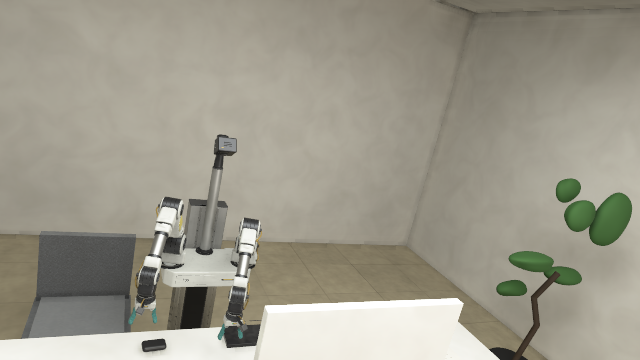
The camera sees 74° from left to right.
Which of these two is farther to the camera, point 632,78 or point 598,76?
point 598,76

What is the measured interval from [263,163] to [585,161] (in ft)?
10.204

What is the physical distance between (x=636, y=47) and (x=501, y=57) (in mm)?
1392

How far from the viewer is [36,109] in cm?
373.2

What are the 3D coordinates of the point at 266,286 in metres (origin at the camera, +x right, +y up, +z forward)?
(-0.510, -1.016, 4.072)

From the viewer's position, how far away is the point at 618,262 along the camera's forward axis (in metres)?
3.440

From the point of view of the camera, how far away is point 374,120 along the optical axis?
5.085 meters

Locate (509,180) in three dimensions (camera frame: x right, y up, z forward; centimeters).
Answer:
(198.0, -0.5, 446.2)

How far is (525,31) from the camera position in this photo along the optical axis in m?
4.450

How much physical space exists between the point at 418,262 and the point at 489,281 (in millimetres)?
1038

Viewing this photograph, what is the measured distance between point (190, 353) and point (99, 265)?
0.959 m

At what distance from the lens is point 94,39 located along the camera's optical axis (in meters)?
3.733

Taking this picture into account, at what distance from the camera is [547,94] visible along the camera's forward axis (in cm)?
415.3

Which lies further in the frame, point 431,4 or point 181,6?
point 431,4

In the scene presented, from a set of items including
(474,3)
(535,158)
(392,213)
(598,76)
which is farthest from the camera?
(392,213)

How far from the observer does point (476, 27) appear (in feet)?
16.682

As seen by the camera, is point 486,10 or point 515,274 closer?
point 515,274

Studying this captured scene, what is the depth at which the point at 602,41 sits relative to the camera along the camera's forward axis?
3717mm

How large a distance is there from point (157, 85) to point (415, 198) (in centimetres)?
346.8

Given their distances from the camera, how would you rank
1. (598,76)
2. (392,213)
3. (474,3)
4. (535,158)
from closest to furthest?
(598,76) → (535,158) → (474,3) → (392,213)

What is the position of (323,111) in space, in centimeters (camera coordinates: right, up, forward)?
(3.9, 76.9, 479.3)

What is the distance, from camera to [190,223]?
7.183 ft

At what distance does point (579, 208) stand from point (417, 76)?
9.288ft
